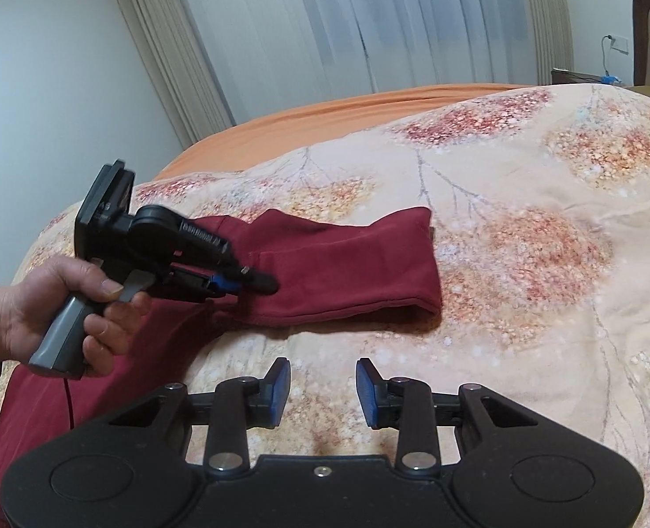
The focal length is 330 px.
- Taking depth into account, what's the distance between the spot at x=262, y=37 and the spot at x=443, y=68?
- 1.31 m
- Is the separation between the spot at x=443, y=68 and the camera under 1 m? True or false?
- false
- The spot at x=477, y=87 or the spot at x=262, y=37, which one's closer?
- the spot at x=477, y=87
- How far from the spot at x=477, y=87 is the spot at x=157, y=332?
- 1.26 m
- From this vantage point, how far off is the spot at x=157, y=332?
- 0.32 m
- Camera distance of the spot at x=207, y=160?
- 1.11 m
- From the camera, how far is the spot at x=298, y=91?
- 2.24 m
